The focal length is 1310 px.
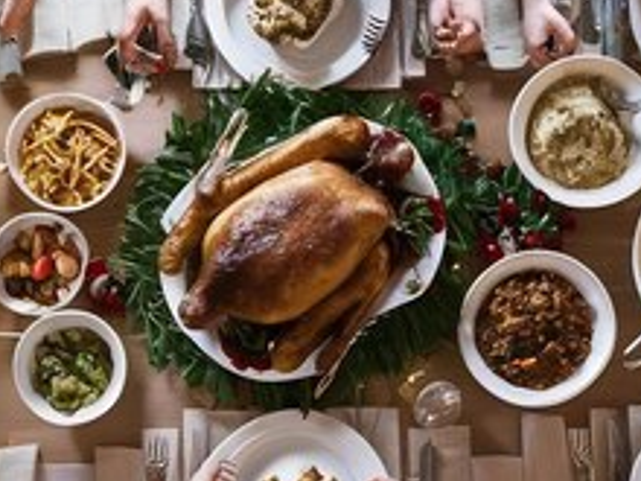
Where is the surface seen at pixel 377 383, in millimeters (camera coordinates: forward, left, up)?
(1941, -84, -211)

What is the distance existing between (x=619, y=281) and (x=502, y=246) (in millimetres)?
188

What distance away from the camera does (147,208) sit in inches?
75.6

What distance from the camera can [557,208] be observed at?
77.0 inches

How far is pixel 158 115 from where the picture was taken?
1994 mm

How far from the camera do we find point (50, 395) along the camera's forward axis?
1.88m

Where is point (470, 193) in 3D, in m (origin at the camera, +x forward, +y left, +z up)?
(1.93, -0.22, 0.07)

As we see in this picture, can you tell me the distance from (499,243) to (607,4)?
1.36 feet

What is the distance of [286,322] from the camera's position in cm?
181

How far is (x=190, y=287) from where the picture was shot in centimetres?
181

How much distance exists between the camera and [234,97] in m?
1.96

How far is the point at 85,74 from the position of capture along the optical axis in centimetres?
202

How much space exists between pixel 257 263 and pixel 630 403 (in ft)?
2.03

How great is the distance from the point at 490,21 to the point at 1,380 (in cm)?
92

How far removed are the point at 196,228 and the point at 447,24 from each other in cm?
49

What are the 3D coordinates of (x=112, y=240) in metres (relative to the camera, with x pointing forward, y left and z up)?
(1.95, 0.31, 0.00)

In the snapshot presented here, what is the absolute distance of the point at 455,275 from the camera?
75.0 inches

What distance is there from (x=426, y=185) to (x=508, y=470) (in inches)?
17.3
